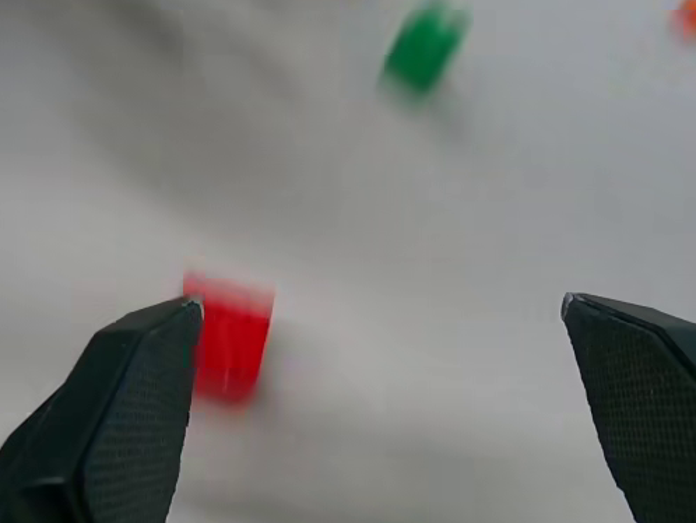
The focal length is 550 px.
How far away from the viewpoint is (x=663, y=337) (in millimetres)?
76

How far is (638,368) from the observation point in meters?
0.080

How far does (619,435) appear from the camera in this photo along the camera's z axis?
85 mm

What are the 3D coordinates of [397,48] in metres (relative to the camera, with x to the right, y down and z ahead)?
(0.028, -0.118, 0.306)

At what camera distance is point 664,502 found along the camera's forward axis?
0.074m

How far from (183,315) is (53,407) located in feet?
0.097

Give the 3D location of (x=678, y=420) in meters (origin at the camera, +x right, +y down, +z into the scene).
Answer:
(0.042, 0.020, 0.071)

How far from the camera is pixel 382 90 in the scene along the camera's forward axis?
0.303m

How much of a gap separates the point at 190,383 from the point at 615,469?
0.069 metres

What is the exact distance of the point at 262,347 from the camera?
0.549 ft

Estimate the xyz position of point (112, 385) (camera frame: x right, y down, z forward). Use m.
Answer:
(-0.028, 0.015, 0.065)

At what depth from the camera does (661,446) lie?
0.074 metres

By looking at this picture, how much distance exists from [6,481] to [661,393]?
7.9 cm

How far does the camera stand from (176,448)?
8.5cm

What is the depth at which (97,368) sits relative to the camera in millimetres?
68
